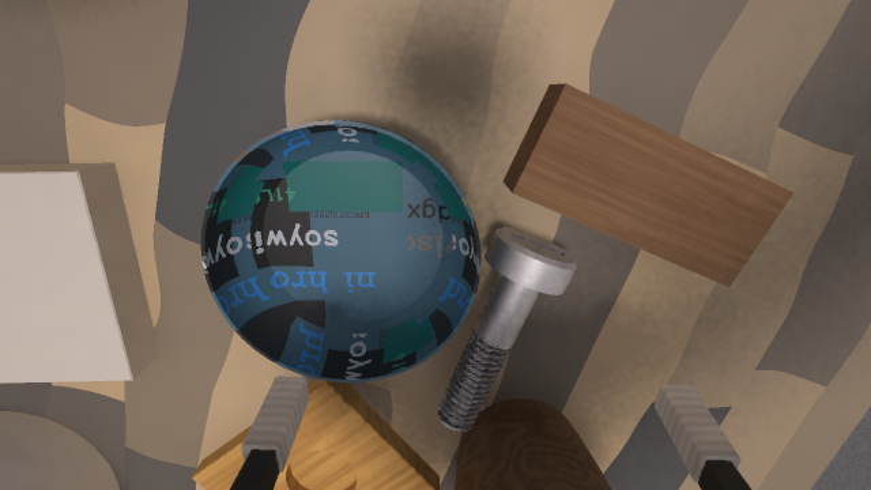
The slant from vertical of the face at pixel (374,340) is 35°.
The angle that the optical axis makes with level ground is 71°.
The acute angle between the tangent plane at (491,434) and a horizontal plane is 83°.
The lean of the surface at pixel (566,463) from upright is 4°.
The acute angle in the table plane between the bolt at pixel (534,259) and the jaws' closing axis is 69°.
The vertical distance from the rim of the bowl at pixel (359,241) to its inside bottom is 0.023 metres.
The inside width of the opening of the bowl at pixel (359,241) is 0.086 metres.
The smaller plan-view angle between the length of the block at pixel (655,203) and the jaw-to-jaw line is 23°.
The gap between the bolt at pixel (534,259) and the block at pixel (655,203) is 0.013 metres.
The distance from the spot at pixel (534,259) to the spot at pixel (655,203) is 0.045 metres.
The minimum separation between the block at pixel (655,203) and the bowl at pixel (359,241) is 0.015 metres.
